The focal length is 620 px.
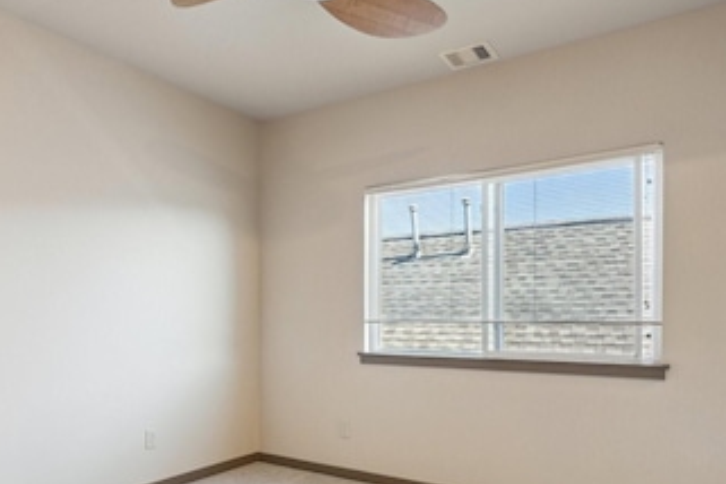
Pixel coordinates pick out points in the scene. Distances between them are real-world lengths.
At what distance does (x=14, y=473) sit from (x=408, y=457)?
228 centimetres

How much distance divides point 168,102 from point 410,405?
2503 millimetres

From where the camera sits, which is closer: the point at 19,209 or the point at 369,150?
the point at 19,209

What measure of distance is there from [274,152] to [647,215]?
259cm

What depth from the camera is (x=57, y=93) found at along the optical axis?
11.0 ft

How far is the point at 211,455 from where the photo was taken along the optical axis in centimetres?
411

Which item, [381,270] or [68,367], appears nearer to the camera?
[68,367]

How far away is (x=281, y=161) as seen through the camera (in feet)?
15.3

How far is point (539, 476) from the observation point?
342cm

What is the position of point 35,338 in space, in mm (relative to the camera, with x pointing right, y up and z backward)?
(-1731, -511, -3101)

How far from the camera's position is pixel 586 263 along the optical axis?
137 inches

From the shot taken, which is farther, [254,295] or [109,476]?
[254,295]

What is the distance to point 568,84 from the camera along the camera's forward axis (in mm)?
3575

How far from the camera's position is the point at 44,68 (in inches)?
129

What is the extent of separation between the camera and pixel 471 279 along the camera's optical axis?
12.8 feet

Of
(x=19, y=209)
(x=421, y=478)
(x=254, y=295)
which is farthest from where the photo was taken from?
(x=254, y=295)

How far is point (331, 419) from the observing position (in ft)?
13.9

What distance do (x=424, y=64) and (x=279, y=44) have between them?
87 cm

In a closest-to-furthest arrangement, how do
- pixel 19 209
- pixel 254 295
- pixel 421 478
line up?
pixel 19 209 < pixel 421 478 < pixel 254 295

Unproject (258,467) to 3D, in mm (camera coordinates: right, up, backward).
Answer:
(-775, -1666, -4361)

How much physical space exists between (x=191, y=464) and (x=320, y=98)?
8.63 ft

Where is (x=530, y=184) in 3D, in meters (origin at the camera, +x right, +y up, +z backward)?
(0.95, 0.31, -3.71)

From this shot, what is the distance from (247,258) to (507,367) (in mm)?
2056
